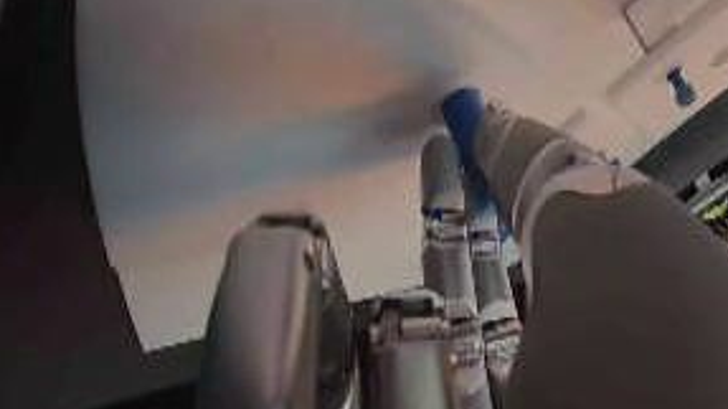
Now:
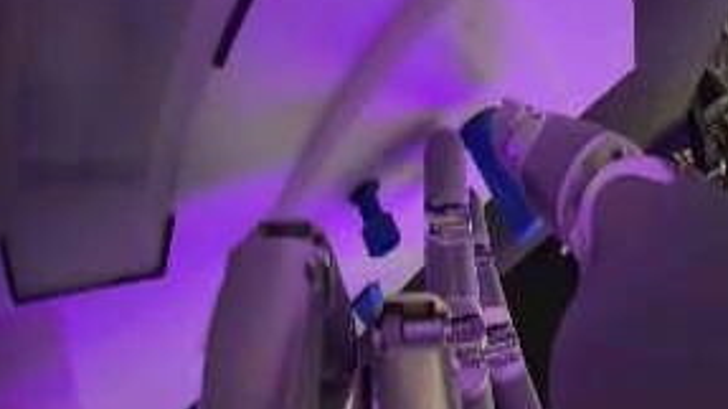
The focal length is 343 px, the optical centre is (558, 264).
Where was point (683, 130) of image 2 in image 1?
out of view
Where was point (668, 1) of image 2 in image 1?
out of view
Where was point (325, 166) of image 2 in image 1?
[676, 51]
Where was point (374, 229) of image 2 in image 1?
[683, 96]
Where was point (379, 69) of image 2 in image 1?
[716, 11]
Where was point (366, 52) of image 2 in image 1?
[715, 2]
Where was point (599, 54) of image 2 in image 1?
out of view
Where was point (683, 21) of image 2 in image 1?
out of view
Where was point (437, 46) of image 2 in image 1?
out of view
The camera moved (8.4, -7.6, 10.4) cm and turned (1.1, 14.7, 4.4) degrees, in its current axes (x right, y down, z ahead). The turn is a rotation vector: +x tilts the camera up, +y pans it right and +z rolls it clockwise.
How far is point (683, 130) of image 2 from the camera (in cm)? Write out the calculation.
In image 1: out of view, so can't triangulate
Depth by eye ≈ 55.2 cm
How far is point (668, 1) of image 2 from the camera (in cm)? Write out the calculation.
In image 1: out of view, so can't triangulate
Depth by eye ≈ 16.7 cm
